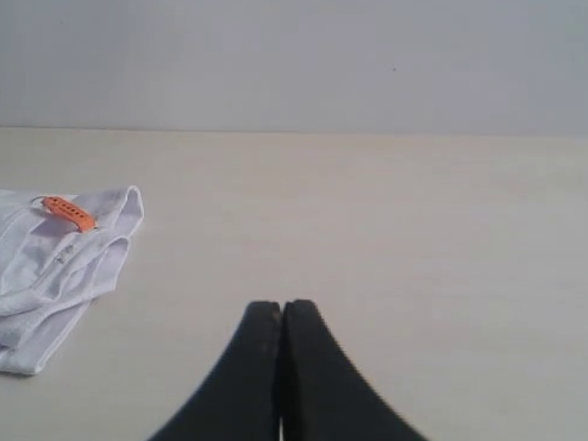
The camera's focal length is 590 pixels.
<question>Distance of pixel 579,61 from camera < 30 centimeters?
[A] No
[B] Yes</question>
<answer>[A] No</answer>
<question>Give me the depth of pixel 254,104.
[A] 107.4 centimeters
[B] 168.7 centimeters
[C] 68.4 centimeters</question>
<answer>[C] 68.4 centimeters</answer>
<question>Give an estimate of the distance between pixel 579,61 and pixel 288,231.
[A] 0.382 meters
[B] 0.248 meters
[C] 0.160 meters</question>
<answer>[A] 0.382 meters</answer>
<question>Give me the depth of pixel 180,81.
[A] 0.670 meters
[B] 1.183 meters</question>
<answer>[A] 0.670 meters</answer>
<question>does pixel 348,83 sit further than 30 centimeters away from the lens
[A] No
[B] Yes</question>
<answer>[B] Yes</answer>
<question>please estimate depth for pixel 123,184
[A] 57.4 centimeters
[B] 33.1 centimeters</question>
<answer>[A] 57.4 centimeters</answer>
